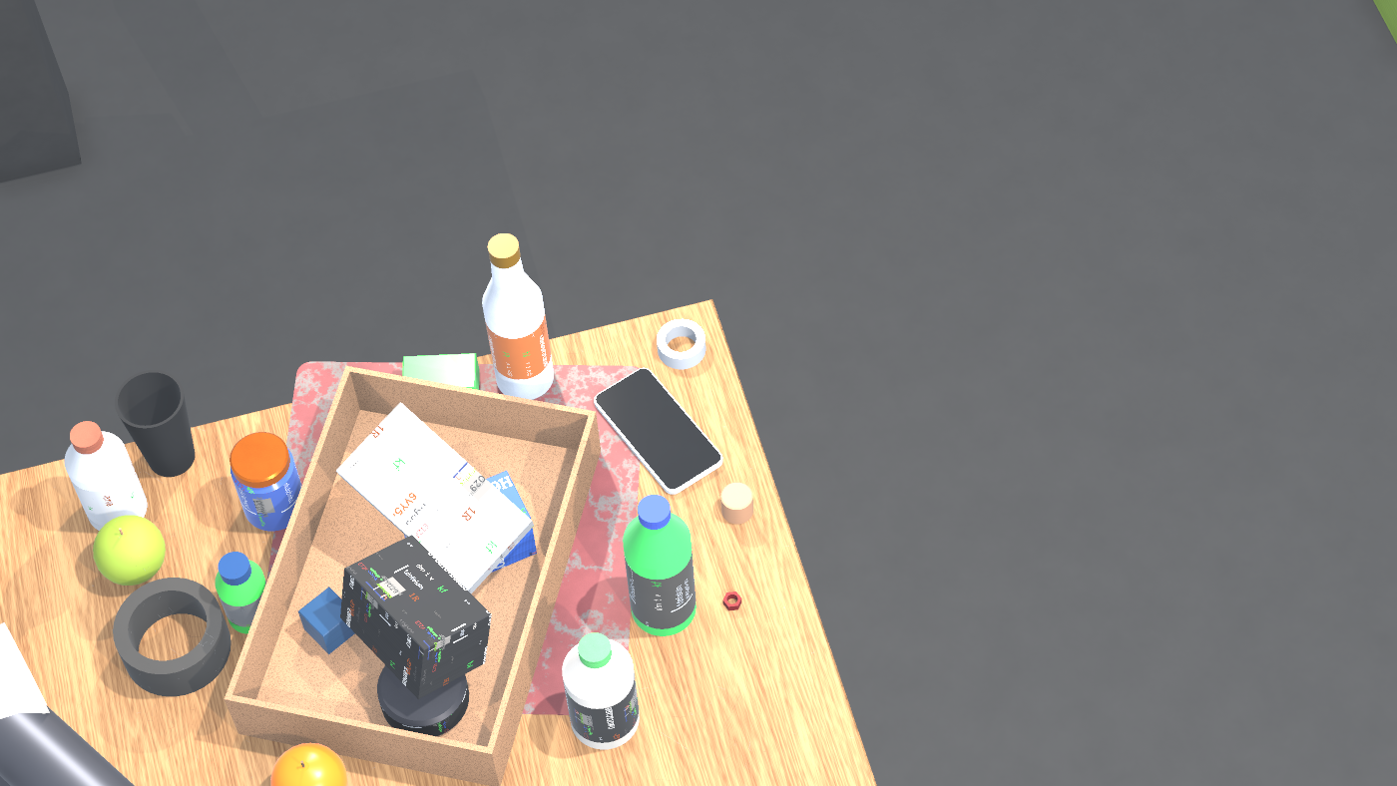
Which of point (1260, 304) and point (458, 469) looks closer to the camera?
point (458, 469)

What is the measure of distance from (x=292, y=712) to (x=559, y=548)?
303 millimetres

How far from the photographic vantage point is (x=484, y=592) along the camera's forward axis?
2649 millimetres

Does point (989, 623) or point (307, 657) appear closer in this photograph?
point (307, 657)

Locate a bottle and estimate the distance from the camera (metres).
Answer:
[516, 323], 2.654 metres

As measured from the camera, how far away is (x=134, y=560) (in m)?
2.62

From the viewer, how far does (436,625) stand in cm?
249.1

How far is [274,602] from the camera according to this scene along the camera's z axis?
259.9cm

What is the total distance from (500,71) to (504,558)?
1478 mm

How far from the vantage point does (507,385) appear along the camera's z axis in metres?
2.75

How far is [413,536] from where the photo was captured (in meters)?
2.57

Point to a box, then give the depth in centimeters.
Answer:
(435,497), 257.9 centimeters

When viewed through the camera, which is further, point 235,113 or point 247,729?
point 235,113

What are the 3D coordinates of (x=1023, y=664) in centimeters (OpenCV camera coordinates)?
(41.2, 34.5, 342.4)

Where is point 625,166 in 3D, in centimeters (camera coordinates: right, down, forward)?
(-10.5, -32.6, 387.5)

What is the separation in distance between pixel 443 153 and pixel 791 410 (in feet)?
2.20

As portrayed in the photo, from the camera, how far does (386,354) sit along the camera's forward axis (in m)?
3.71

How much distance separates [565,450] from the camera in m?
2.73

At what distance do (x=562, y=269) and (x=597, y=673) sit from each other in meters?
1.39
